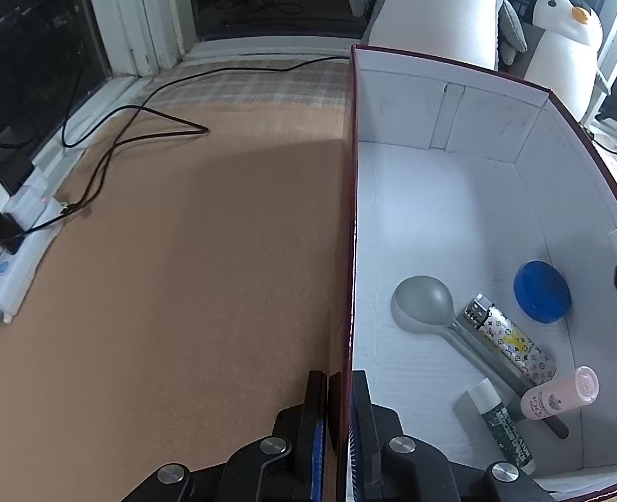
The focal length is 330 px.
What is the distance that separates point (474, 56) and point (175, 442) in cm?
45.3

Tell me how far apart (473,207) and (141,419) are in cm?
30.2

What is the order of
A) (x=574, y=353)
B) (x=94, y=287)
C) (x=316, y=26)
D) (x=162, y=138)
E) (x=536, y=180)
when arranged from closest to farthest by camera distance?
(x=574, y=353) < (x=94, y=287) < (x=536, y=180) < (x=162, y=138) < (x=316, y=26)

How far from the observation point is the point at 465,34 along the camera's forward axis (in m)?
0.282

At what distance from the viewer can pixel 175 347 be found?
7.88 inches

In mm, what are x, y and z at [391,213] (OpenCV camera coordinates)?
(65, -31, 257)

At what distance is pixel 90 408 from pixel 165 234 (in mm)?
147

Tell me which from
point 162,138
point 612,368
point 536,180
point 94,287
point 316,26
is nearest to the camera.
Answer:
point 612,368

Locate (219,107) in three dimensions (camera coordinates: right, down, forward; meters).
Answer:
(-0.109, -0.175, 0.367)

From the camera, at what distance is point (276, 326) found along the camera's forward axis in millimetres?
208

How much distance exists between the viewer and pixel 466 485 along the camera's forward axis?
5.7 centimetres

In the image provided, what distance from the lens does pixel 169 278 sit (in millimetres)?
231

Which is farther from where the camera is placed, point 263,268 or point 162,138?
point 162,138

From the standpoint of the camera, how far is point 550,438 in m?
0.150

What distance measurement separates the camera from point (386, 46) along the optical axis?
328 mm

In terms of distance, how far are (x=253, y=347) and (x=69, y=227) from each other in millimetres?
235

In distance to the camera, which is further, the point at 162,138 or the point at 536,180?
the point at 162,138

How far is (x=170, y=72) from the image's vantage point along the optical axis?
1.485ft

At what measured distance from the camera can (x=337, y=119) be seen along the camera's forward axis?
1.113ft

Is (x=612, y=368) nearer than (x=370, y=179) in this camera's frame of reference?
Yes

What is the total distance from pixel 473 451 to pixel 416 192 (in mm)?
207

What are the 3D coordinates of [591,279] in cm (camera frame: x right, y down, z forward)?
(20.1, 1.2, 17.4)

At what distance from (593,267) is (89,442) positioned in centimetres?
37.3
